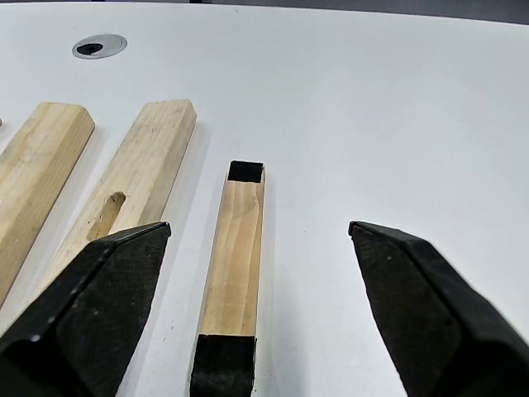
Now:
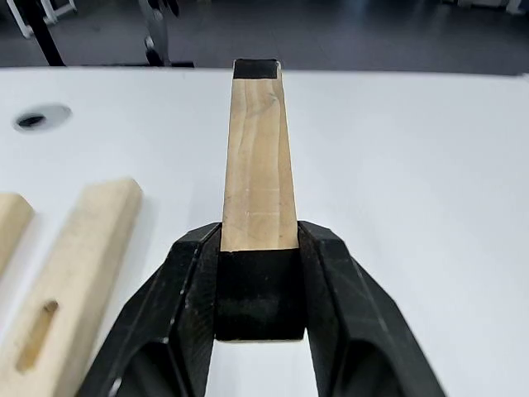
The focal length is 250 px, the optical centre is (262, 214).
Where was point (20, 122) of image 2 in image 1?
[80, 50]
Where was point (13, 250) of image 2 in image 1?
[79, 157]
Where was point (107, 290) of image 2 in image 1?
[165, 197]
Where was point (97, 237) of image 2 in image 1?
[158, 146]
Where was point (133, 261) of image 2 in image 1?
[187, 177]
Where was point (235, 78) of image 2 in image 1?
moved
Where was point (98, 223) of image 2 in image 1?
[159, 134]
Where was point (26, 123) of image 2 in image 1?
[86, 52]
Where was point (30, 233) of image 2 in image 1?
[93, 145]
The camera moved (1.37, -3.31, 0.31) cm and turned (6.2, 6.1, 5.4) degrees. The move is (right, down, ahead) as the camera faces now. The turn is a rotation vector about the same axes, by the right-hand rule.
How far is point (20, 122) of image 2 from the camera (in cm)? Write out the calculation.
In image 1: (80, 50)
Lens distortion: small
Corrected for the turn = (80, 50) rotated by (-6.2, -6.1, -5.4) degrees = (35, 93)
Shift in y = 93 - 122 = -29 px
Pixels from centre = 93 - 214 = -121 px
Depth = (focal length · move down - pixels from centre · move ahead) / shift = (250 · (-3.31) - (-121) · 0.31) / (-29) = (-827.5 - (-37.51)) / (-29) = -789.99 / (-29) = 27.2 cm
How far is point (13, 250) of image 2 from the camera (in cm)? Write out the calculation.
In image 1: (79, 157)
Lens distortion: small
Corrected for the turn = (79, 157) rotated by (-6.2, -6.1, -5.4) degrees = (34, 201)
Shift in y = 201 - 250 = -49 px
Pixels from centre = 201 - 214 = -13 px
Depth = (focal length · move down - pixels from centre · move ahead) / shift = (250 · (-3.31) - (-13) · 0.31) / (-49) = (-827.5 - (-4.03)) / (-49) = -823.47 / (-49) = 16.8 cm
